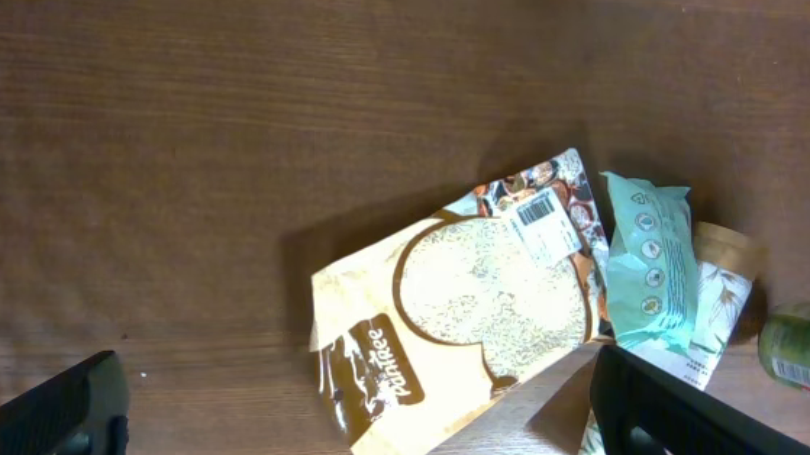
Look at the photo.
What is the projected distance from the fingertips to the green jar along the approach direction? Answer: approximately 8.0 inches
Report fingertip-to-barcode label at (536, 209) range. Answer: approximately 10.6 inches
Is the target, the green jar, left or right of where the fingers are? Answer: right
